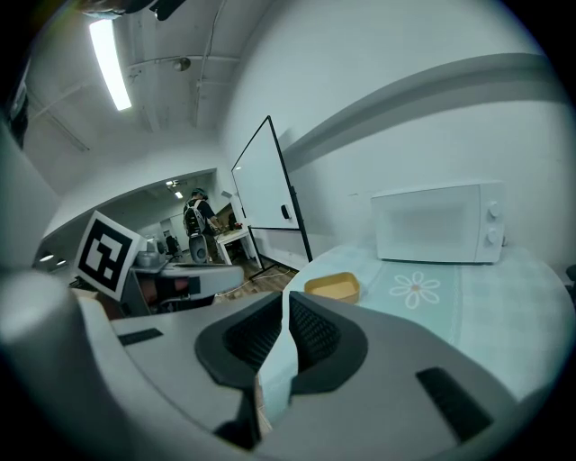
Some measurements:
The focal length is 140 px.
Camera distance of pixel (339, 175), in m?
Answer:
0.907 m from the camera.
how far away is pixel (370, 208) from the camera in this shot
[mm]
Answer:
Approximately 809 mm.
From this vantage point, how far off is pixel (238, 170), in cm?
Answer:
Estimated at 158.7 cm.
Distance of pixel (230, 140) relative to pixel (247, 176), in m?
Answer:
They're about 1.087 m apart.
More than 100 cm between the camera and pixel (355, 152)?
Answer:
No
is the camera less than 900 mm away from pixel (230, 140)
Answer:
No
